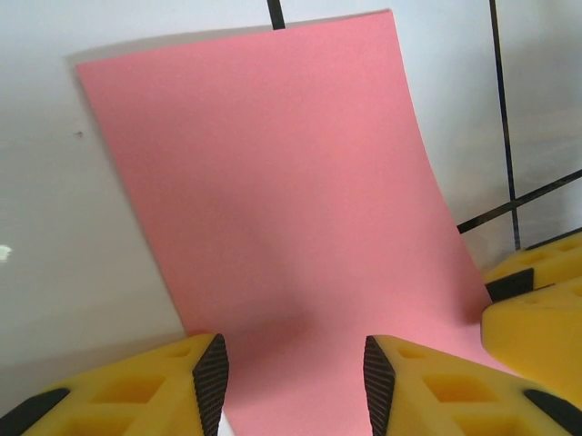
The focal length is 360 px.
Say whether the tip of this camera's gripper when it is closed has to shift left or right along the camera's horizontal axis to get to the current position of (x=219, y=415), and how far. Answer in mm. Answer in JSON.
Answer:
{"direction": "left", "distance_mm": 19}

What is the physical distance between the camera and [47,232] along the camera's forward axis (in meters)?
0.075

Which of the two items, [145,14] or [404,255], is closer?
[145,14]

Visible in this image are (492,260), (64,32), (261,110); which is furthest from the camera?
(492,260)

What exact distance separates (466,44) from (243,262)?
0.389 ft

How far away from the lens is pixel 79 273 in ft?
0.258

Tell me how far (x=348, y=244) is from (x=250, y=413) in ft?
0.187

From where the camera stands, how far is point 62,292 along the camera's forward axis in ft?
0.253

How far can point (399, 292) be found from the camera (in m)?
0.126

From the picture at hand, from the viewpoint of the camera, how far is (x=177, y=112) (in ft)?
0.284

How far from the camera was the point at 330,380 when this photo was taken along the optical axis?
0.374ft

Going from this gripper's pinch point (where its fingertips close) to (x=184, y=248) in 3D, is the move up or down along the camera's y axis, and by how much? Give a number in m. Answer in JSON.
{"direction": "up", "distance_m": 0.027}

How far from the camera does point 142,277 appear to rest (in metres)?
0.085

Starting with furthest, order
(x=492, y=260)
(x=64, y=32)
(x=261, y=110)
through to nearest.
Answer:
(x=492, y=260) > (x=261, y=110) > (x=64, y=32)

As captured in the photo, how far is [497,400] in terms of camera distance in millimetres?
60

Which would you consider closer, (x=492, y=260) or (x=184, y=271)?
(x=184, y=271)

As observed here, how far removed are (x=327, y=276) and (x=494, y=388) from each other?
0.181ft

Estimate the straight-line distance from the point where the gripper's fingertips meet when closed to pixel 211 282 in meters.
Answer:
0.028

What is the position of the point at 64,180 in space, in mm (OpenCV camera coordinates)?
(-48, -9, 76)

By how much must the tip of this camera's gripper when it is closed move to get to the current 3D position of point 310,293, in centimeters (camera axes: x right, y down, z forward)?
(0.5, -1.2, 1.5)

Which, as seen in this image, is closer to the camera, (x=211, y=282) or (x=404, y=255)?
(x=211, y=282)

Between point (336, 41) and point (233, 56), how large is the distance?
3.4 cm

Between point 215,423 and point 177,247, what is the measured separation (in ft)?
0.142

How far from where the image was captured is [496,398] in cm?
6.1

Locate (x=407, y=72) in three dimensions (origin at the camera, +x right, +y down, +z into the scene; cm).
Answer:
(4.0, -5.0, 12.2)

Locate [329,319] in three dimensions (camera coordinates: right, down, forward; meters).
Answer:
(0.013, 0.031, 0.112)

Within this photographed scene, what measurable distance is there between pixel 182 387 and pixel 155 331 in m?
0.026
